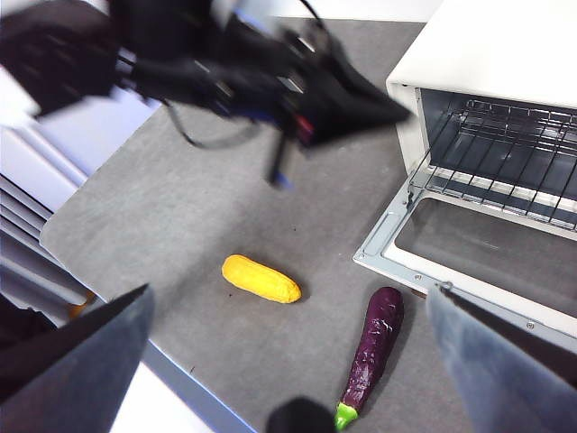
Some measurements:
### From this vantage point, how far off is point (361, 222)?
around 60.4 centimeters

### From this vantage point, how far off is point (44, 354)?
around 8.4 centimeters

### From this vantage point, how far off is point (302, 77)?
around 25.8 centimeters

### From this vantage point, how far off is point (180, 266)?
around 67.8 centimeters

### From this vantage point, how far off is point (555, 198)?
around 46.1 centimeters

